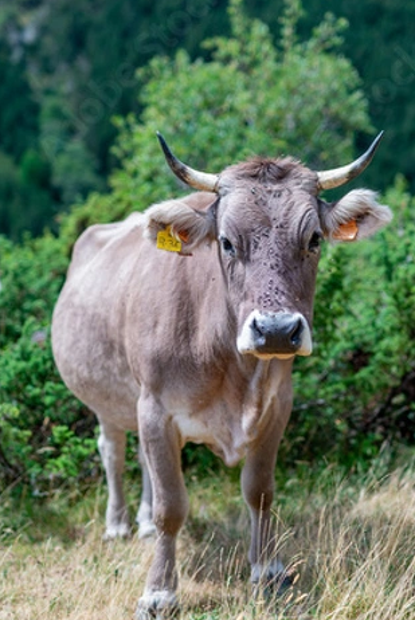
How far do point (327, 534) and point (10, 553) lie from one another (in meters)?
2.09

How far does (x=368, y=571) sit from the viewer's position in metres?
4.64

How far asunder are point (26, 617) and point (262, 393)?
1.78 metres

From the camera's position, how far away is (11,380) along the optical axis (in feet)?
22.9

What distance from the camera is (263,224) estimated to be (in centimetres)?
437

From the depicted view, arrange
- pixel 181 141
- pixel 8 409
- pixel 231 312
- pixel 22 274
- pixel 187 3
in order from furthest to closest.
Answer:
pixel 187 3 > pixel 181 141 > pixel 22 274 > pixel 8 409 > pixel 231 312

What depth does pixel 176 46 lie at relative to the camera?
65.6m

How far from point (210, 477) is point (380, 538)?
2158 millimetres

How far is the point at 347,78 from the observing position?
71.5 ft

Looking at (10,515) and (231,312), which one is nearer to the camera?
(231,312)

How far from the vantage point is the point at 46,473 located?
665cm

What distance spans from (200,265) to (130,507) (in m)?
2.67

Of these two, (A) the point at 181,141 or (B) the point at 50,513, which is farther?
(A) the point at 181,141

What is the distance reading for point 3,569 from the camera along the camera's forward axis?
18.2 ft

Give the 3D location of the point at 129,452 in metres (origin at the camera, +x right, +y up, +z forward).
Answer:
(-0.63, -1.15, 7.09)

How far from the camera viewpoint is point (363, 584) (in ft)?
15.1

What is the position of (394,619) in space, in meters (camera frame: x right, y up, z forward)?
(0.88, -1.46, 4.17)

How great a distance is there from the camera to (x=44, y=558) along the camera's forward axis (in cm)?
576

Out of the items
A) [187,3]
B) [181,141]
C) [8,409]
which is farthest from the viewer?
[187,3]

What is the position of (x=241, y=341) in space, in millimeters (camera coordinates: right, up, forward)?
(160, -149, 4148)

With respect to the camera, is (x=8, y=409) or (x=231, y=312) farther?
(x=8, y=409)

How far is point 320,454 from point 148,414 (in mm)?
2824

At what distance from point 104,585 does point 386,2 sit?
2234 inches
